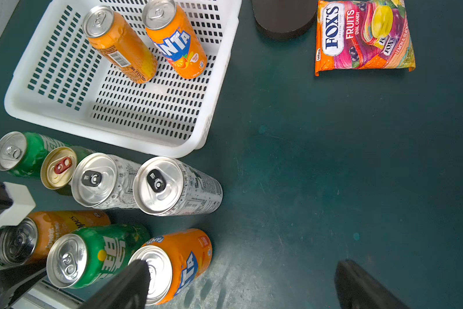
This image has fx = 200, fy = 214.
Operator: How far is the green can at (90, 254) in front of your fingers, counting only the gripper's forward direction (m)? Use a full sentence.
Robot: The axial distance from the jaws to the green can at (90, 254) is 0.095 m.
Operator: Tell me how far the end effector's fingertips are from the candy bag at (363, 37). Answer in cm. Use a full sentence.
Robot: The separation between the fingertips and the candy bag at (363, 37) measures 39.2 cm.
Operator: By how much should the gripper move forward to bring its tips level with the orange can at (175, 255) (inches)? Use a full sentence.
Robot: Moving straight along its axis, the tool tip reaches the level of the orange can at (175, 255) after 3.4 in.
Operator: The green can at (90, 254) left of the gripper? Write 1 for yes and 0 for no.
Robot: 1
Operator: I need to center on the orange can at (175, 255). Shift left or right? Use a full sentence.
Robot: Relative to the end effector, the orange can at (175, 255) falls on the left.
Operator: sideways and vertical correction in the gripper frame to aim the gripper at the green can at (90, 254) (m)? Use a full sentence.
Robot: To line the gripper up with the green can at (90, 254) in its own frame, it should move 0.174 m left and 0.104 m down.
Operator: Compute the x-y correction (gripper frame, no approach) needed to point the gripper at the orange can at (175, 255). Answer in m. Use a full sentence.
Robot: Aligning the claw with the orange can at (175, 255) in the end effector's frame takes 0.070 m left and 0.095 m down.
